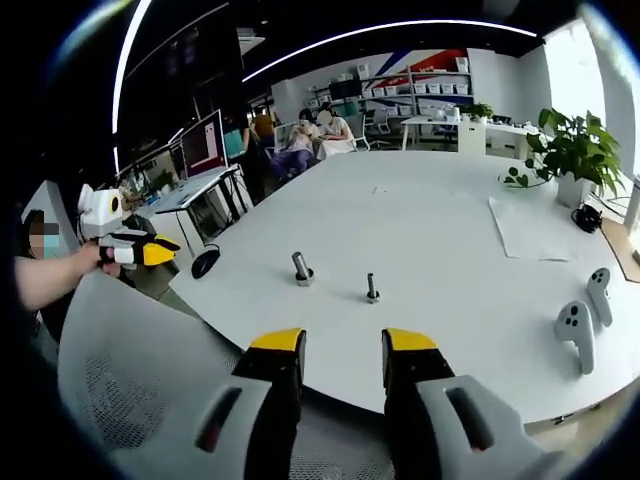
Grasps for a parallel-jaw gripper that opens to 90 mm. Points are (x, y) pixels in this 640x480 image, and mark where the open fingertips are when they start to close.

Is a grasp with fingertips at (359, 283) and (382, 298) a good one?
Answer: Yes

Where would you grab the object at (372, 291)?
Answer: [[363, 301], [380, 277]]

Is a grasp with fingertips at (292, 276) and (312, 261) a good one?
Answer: Yes

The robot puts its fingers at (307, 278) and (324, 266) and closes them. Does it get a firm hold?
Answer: No

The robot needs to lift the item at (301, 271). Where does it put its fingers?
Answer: [[286, 274], [316, 261]]

